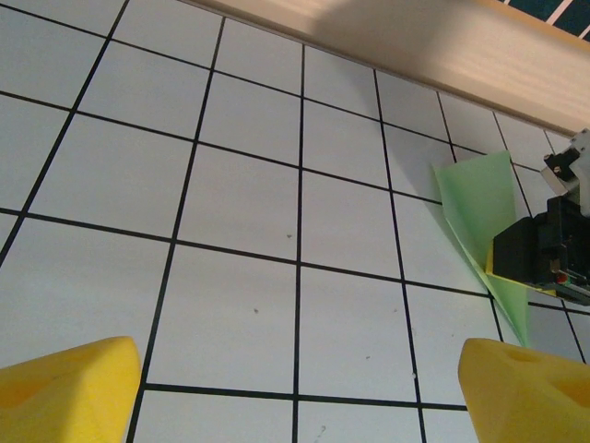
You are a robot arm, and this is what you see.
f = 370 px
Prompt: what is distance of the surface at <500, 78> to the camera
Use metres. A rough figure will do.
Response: approximately 0.53 metres

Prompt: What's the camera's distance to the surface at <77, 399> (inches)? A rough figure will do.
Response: approximately 3 inches

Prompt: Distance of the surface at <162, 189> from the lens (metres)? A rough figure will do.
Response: approximately 0.29 metres

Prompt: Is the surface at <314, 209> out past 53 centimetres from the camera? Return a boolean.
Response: false

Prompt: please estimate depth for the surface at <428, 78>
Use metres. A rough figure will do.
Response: approximately 0.52 metres

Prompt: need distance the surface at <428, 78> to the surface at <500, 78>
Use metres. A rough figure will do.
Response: approximately 0.11 metres

